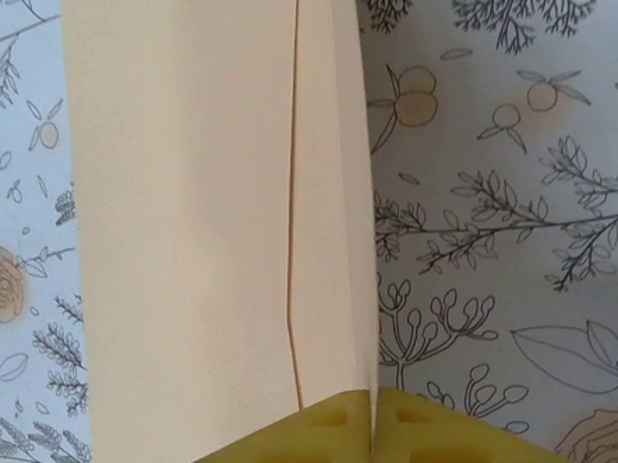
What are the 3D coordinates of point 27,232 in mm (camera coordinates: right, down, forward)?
(-103, 0, 210)

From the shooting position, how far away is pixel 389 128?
138mm

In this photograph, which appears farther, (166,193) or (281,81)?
(166,193)

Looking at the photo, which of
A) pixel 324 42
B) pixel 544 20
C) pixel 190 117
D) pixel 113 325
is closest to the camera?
pixel 544 20

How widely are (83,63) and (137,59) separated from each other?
0.084ft

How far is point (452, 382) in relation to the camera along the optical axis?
137 millimetres

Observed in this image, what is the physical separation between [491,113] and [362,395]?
0.244 ft

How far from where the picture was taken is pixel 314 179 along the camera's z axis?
0.143 m

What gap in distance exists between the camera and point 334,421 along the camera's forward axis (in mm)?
82

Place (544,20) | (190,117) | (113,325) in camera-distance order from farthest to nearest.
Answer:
(113,325)
(190,117)
(544,20)

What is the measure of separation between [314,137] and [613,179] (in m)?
0.073

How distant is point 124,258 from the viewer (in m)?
0.184

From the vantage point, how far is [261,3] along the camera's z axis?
14.6cm

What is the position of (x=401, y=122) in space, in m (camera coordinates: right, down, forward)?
(0.023, -0.028, 0.136)

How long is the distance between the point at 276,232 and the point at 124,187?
6.0cm

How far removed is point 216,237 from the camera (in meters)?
0.162

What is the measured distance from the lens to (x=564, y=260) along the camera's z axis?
0.121 meters

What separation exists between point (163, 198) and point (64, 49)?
6.6 cm

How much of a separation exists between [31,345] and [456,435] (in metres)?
0.189

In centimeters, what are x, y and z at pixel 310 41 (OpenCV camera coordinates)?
(0.0, -4.9, 13.9)

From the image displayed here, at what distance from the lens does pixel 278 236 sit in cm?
15.0

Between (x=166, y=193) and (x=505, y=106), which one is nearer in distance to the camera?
(x=505, y=106)
